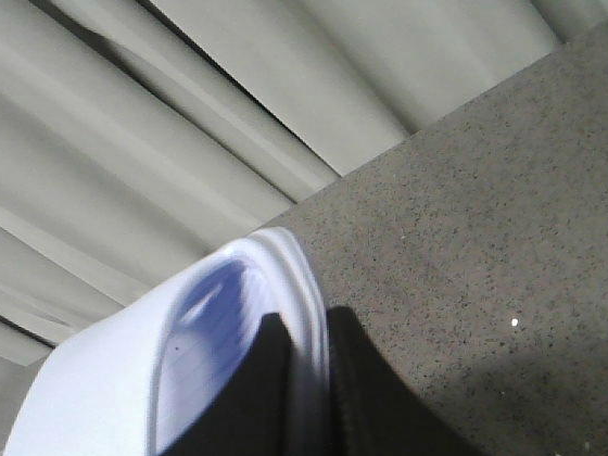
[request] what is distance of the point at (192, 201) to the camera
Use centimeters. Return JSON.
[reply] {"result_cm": 70.6}
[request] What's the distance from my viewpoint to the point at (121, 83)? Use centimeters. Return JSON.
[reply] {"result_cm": 58.0}
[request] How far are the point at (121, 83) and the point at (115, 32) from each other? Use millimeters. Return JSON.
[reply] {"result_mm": 65}
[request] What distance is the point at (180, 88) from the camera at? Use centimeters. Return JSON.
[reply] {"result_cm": 57.2}
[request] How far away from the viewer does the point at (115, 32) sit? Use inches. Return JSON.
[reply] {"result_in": 20.8}
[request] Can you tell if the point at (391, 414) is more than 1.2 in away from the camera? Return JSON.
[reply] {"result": true}
